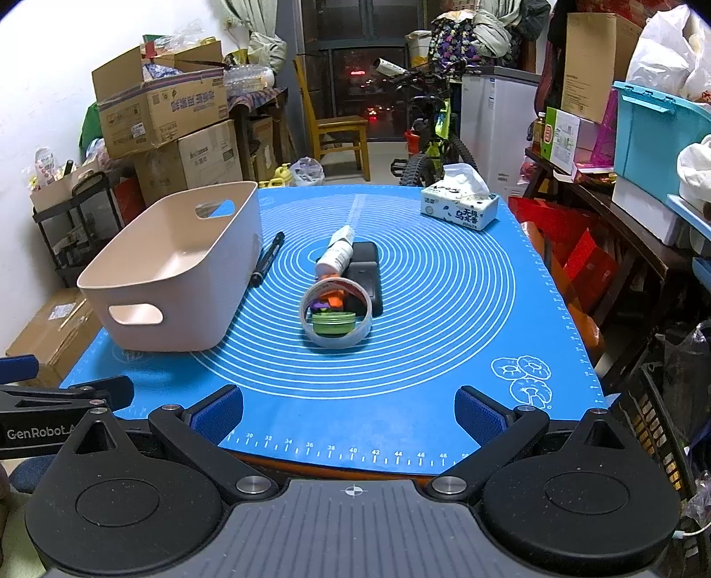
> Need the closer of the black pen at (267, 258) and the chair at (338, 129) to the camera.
the black pen
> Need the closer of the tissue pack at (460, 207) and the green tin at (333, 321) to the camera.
the green tin
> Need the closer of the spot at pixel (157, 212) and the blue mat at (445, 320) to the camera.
the blue mat at (445, 320)
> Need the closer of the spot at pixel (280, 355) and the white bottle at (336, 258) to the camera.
the spot at pixel (280, 355)
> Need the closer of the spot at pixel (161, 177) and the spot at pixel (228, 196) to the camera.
the spot at pixel (228, 196)
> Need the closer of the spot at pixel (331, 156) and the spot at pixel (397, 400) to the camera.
the spot at pixel (397, 400)
